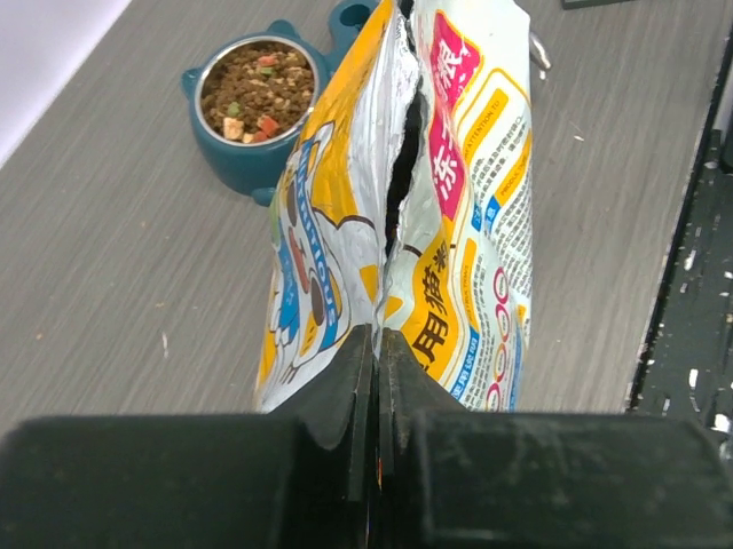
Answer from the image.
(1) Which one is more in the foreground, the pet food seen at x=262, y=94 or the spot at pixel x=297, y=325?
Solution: Looking at the pet food seen at x=262, y=94 and the spot at pixel x=297, y=325, the camera sits closer to the spot at pixel x=297, y=325.
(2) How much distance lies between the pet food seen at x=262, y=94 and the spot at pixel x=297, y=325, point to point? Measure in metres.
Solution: The segment joining the pet food seen at x=262, y=94 and the spot at pixel x=297, y=325 has a length of 0.30 m.
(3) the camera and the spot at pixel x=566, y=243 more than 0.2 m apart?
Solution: yes
